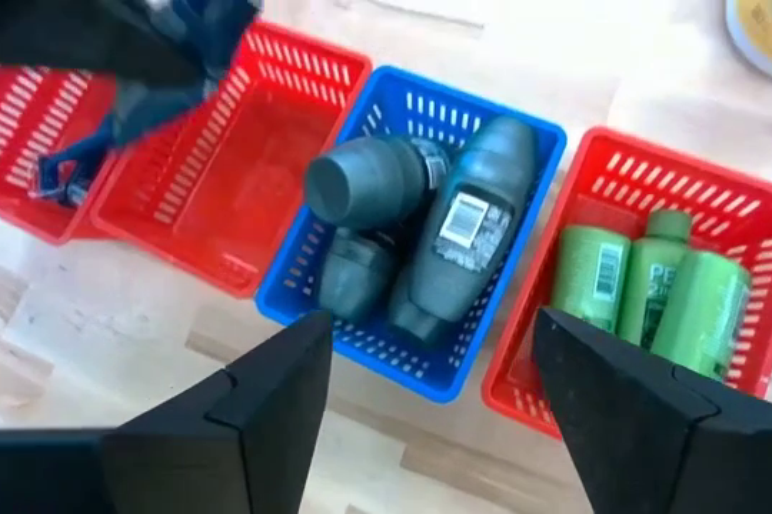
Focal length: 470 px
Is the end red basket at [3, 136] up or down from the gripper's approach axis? Up
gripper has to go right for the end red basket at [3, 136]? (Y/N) N
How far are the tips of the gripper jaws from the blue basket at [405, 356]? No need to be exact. Roughly 6 inches
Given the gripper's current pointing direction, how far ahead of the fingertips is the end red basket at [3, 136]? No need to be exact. Roughly 9 inches
